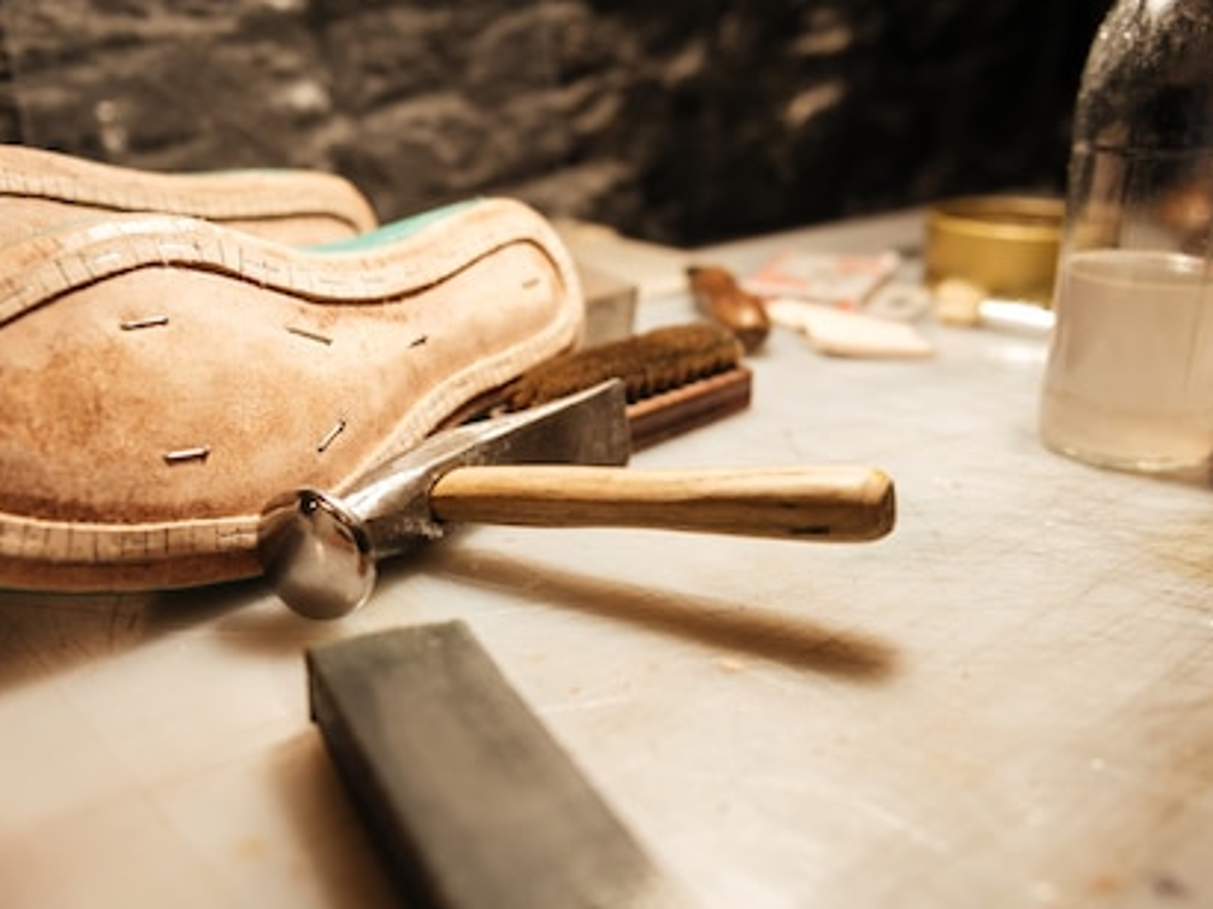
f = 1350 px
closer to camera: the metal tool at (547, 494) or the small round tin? metal tool
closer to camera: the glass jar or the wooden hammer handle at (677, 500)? wooden hammer handle
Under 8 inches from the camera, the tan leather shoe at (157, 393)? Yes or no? no
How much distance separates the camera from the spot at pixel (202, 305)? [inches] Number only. 16.1
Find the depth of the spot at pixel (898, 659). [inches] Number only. 15.4
